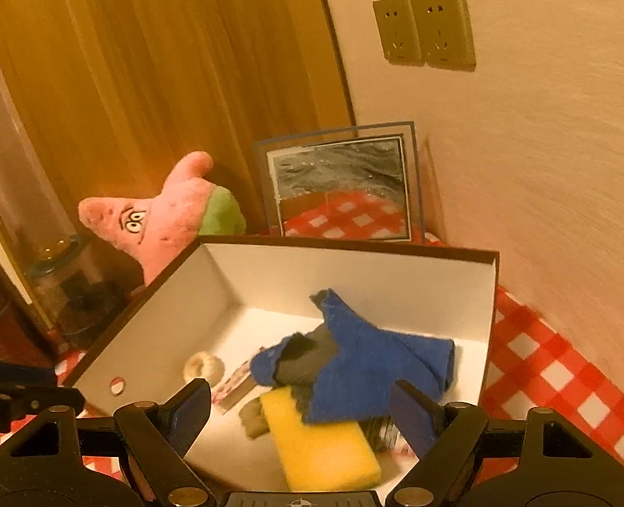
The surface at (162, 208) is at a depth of 49.6 centimetres.
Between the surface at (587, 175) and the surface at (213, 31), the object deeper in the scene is the surface at (213, 31).
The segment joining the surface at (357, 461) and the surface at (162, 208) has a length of 40.0 centimetres.
